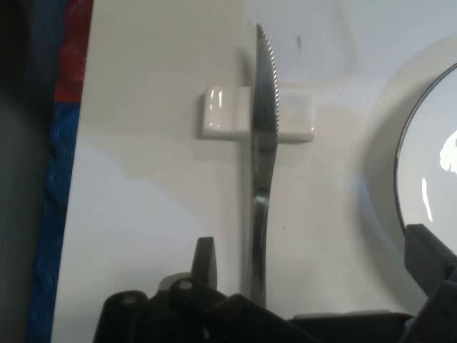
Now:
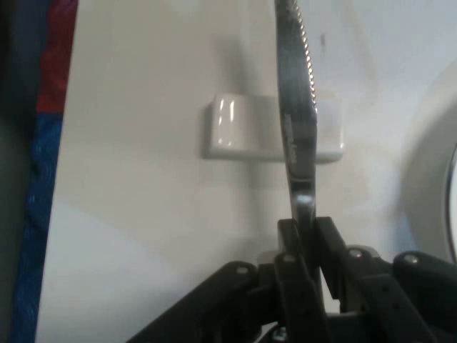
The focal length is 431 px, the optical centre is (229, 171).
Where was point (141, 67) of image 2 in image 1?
[145, 62]
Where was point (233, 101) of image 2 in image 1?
[221, 91]
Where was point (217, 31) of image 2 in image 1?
[210, 31]
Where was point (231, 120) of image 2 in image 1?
[220, 106]
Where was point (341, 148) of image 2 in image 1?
[312, 130]
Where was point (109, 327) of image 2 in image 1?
[117, 276]
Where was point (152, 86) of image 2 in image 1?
[155, 78]
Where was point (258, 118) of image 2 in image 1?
[242, 105]
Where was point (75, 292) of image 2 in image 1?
[90, 248]
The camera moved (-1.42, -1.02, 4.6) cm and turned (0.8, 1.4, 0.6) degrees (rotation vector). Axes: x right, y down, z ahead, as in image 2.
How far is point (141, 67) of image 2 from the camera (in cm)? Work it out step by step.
In image 1: (145, 62)
Lens distortion: small
Without the rotation = (145, 62) rotated by (-0.8, -1.4, -0.6) degrees = (133, 69)
Disparity in x = 133 − 141 = -8 px, too small to triangulate
Estimated depth ≈ 24.9 cm
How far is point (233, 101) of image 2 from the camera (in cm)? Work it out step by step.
In image 1: (221, 91)
Lens distortion: small
Without the rotation = (221, 91) rotated by (-0.8, -1.4, -0.6) degrees = (210, 97)
Disparity in x = 210 − 233 = -23 px
Pixels from centre = 210 − 229 = -19 px
Depth = (focal length × move right − pixels from centre × move ahead) ÷ disparity = (431 × (-1.42) − (-19) × 4.6) ÷ (-23) = (-612.02 − (-87.4)) ÷ (-23) = -524.62 ÷ (-23) = 22.8 cm
